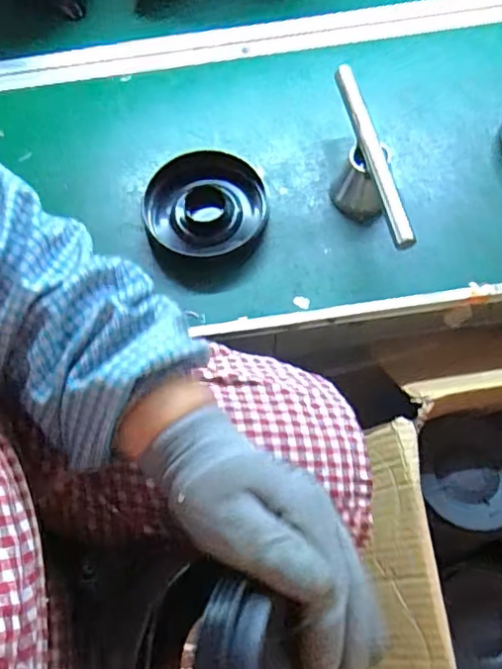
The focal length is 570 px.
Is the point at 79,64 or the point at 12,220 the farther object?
the point at 79,64

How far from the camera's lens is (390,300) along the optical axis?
0.538m

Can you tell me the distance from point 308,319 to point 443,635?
0.287 meters

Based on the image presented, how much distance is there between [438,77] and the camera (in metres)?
0.651

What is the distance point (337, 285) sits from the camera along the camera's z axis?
55.2 centimetres

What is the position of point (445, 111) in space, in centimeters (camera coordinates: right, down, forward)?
(20.9, -24.1, 63.1)

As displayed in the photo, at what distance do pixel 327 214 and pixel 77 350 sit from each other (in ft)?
1.162

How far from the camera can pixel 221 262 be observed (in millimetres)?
567

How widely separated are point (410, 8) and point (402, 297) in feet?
1.215

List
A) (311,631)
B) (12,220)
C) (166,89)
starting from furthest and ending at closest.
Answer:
(166,89)
(12,220)
(311,631)

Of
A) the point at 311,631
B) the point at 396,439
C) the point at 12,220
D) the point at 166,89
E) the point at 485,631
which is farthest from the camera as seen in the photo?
the point at 166,89

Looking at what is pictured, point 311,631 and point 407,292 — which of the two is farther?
point 407,292

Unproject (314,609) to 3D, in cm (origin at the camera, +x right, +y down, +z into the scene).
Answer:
(2.8, 12.3, 25.4)

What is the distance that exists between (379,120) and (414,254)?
6.18 inches

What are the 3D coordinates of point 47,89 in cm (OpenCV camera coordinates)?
(-23.2, -27.8, 64.9)

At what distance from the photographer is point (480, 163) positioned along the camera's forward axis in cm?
61.6

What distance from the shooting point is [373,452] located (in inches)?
21.11

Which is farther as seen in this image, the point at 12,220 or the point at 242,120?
the point at 242,120

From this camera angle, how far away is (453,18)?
0.678 meters

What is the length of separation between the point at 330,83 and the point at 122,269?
380mm

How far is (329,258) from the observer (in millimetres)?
565

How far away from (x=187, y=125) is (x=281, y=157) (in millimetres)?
109

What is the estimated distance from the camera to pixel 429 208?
593 millimetres
